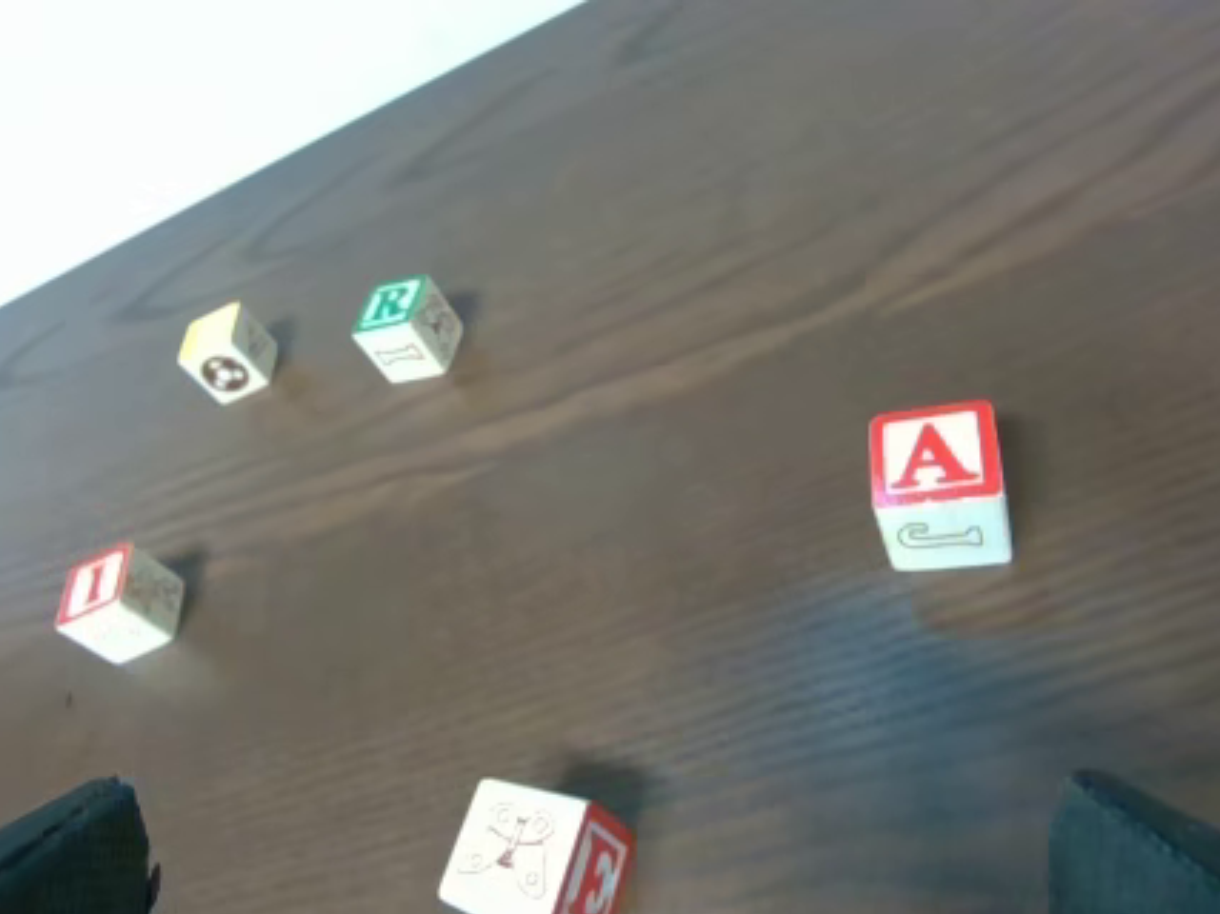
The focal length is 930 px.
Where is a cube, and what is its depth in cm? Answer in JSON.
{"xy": [538, 872], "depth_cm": 20.6}
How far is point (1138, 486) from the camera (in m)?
0.230
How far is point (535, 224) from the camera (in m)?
0.419
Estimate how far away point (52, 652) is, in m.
0.384
